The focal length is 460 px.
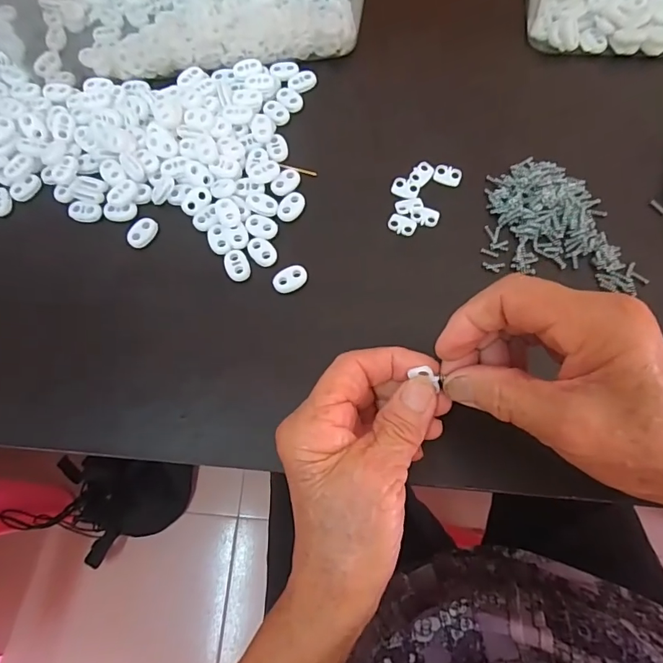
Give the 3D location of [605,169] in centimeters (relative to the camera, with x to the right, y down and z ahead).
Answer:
(19.3, -11.4, 32.1)

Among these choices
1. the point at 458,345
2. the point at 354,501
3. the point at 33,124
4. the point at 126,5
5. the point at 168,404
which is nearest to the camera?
the point at 354,501

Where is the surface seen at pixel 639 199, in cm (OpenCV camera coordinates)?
(21.1, -9.0, 31.3)

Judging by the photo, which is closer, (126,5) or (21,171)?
(21,171)

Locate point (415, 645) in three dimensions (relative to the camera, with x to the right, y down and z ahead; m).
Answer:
(0.053, 0.199, 0.289)

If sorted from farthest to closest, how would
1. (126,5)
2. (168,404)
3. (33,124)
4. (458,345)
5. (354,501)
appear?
(126,5)
(33,124)
(168,404)
(458,345)
(354,501)

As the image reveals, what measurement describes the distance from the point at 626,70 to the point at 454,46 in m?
0.133

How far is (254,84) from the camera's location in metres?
0.343

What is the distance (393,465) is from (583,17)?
0.373m

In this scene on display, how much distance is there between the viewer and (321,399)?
8.04 inches

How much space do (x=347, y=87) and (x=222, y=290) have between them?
0.193m

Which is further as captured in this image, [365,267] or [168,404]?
[365,267]

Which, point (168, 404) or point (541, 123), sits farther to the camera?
point (541, 123)

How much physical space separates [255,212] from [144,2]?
0.224m

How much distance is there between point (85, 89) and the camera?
34.3cm

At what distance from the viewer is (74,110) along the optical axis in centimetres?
33.8

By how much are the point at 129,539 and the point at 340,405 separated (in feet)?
3.192

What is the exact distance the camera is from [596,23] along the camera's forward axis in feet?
1.143

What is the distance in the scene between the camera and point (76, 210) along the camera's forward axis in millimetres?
319

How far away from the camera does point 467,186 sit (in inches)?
12.59

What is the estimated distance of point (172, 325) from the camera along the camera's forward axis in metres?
0.288

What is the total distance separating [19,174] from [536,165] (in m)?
0.365

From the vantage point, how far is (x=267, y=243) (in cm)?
30.7
